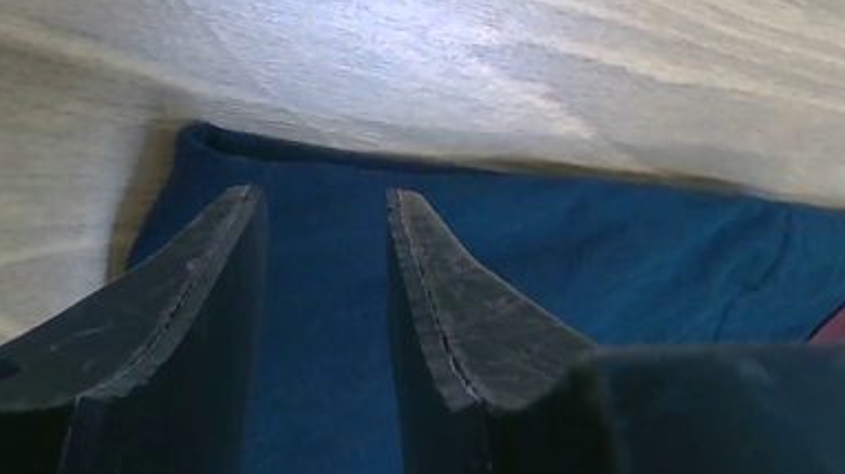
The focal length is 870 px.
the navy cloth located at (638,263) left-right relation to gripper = right
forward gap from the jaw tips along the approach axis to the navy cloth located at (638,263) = 0.049m
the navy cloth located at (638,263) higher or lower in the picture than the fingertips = lower
